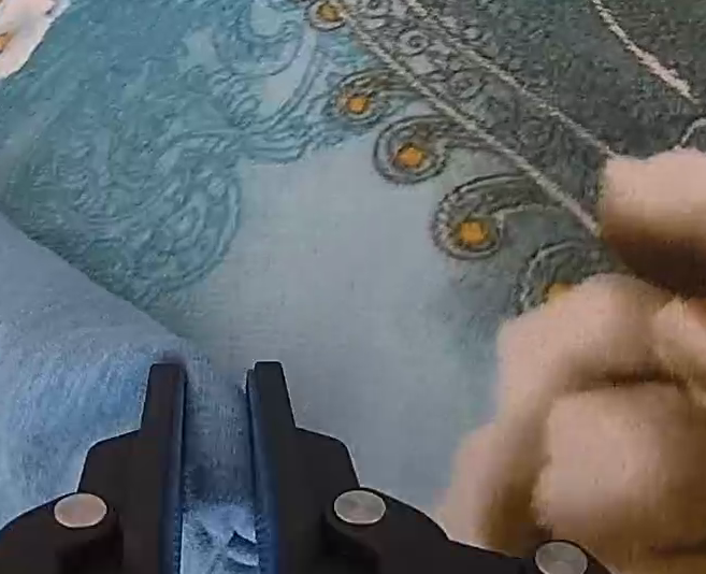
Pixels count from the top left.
Distance of the point at <486, 102> from the lens, in mm? Digits only.
174
What's the distance to the point at <278, 226> from the camera position, in mm? Digits only.
186
between the point at <67, 215> and the point at <494, 305> which is further from camera
point at <67, 215>
Distance of the point at <314, 106> from camera < 500 mm?
yes
Give me the range from the camera to the point at <622, 561>. Answer in mm. Digits only.
128
